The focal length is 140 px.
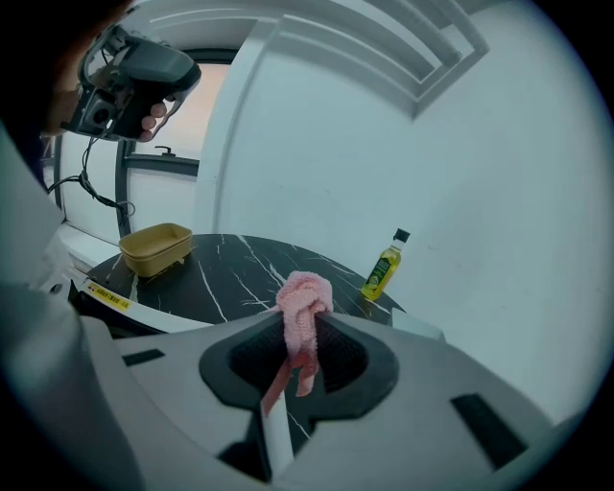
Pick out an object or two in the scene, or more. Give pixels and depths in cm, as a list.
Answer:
- pink cloth [303, 292]: 10.1 cm

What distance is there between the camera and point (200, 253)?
0.335 metres

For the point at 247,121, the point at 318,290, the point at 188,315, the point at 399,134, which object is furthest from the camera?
the point at 399,134

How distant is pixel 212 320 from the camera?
0.644 feet

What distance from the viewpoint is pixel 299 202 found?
2.455 ft

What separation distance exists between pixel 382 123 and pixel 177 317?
1.080m

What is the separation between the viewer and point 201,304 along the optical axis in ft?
0.702

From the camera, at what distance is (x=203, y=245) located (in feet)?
1.217

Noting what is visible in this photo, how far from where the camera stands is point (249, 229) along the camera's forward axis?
0.766 meters

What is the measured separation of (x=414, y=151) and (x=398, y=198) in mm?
298

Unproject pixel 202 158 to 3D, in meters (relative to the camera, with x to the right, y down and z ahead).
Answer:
(-0.483, -0.399, 0.544)

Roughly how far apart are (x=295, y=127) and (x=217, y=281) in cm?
74.8

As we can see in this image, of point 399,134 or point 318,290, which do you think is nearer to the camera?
point 318,290

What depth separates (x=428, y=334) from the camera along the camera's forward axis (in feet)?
0.839

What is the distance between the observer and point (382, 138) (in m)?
0.658

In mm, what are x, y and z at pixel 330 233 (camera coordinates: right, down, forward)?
(147, -54, 828)

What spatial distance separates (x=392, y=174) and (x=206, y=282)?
3.283 ft

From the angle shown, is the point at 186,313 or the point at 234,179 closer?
the point at 186,313
